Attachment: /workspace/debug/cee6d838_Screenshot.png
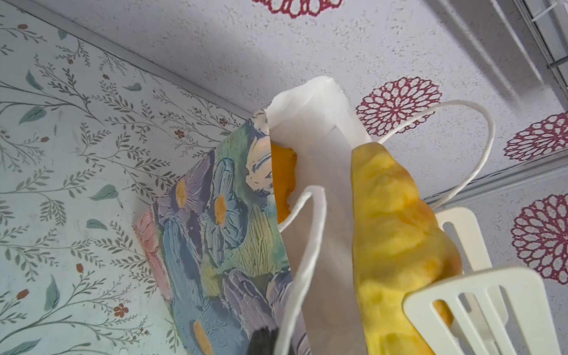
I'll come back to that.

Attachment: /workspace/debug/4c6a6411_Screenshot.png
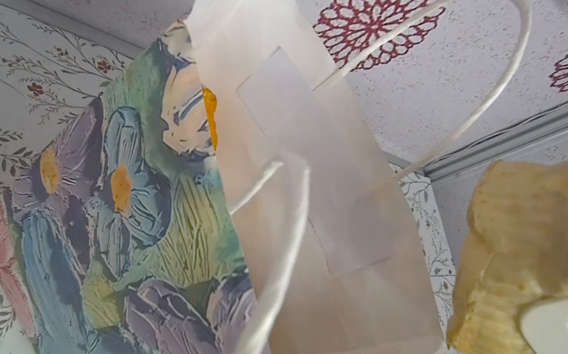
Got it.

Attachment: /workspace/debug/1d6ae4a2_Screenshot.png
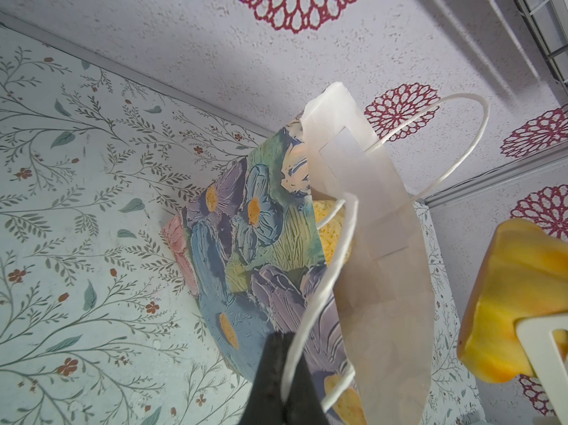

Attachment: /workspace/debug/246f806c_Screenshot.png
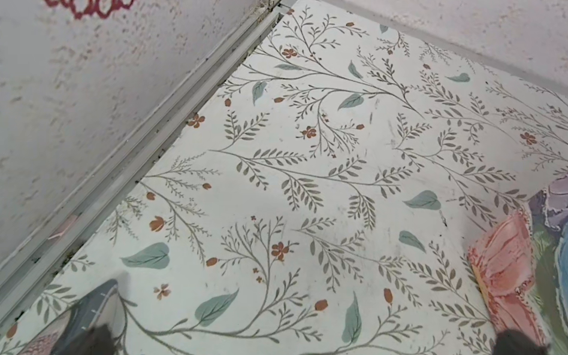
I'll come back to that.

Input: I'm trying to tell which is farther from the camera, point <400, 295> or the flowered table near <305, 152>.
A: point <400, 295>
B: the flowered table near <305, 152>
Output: B
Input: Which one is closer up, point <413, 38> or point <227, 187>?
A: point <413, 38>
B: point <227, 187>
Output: B
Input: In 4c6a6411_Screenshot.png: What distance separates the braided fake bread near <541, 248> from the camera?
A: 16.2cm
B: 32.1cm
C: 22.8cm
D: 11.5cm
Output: A
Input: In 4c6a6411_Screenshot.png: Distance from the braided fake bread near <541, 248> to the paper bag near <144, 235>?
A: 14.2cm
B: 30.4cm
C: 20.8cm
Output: A
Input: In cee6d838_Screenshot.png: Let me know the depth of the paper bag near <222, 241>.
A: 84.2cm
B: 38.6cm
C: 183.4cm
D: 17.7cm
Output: D
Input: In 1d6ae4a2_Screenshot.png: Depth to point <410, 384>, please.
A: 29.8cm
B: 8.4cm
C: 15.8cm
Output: C
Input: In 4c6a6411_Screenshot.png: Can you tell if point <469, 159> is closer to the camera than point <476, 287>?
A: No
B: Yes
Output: A
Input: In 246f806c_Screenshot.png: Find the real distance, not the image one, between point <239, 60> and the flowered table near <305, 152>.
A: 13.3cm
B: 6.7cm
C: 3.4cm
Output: A
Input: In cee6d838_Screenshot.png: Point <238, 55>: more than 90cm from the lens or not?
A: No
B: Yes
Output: A
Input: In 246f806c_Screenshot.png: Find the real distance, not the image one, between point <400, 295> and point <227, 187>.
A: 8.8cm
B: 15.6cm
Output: B
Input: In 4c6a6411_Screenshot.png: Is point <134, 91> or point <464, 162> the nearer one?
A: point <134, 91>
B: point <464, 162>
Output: A
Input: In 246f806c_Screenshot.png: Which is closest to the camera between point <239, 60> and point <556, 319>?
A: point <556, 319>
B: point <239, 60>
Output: A
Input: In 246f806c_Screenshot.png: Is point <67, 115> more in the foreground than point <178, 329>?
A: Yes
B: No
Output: B
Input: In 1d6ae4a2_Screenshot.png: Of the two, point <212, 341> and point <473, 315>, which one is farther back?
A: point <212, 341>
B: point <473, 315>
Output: A
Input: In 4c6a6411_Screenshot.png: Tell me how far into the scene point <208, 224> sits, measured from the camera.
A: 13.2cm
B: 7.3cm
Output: A
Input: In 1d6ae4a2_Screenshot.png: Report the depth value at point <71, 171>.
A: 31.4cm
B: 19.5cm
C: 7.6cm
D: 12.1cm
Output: A
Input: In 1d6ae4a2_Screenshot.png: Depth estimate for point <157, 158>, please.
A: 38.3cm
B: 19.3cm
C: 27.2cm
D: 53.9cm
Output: A
